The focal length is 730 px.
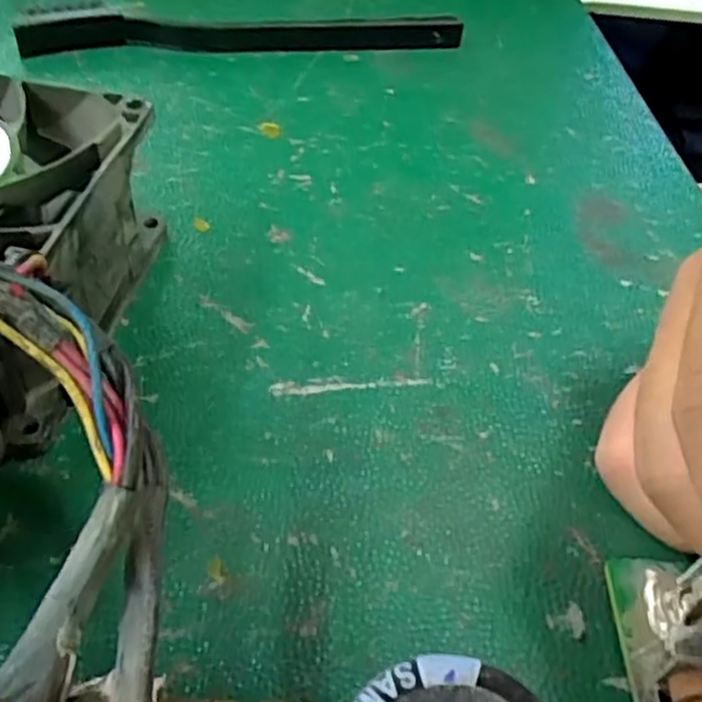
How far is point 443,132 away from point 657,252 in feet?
0.271

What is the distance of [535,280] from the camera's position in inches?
7.98

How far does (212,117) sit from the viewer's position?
24.6 centimetres

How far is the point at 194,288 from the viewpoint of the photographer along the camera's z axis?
18.9 cm

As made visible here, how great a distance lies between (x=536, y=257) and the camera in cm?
21.0

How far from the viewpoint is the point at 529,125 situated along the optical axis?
0.850ft

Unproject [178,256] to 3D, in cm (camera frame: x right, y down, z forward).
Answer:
(-4.6, -2.5, 19.6)

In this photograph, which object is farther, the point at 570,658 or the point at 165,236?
the point at 165,236

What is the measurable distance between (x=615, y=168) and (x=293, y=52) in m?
0.128

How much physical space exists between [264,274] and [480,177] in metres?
0.084

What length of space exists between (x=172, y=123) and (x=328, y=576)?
16.6 centimetres

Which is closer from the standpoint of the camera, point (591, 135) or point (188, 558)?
point (188, 558)

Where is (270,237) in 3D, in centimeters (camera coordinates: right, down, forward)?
(-2.2, -3.2, 20.5)

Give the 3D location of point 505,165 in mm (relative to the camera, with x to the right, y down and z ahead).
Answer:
(51, -61, 241)

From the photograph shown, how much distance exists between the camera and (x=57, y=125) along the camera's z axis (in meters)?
0.183

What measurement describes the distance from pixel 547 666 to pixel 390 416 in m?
0.060

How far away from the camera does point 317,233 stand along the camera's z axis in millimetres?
208

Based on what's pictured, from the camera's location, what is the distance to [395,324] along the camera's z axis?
0.186 metres

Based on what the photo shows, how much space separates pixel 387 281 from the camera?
0.648 ft

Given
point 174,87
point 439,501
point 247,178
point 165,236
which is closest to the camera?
point 439,501

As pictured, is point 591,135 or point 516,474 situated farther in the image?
point 591,135

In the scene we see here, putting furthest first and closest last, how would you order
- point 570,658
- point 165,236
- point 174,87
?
point 174,87
point 165,236
point 570,658

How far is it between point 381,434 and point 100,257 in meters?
0.072
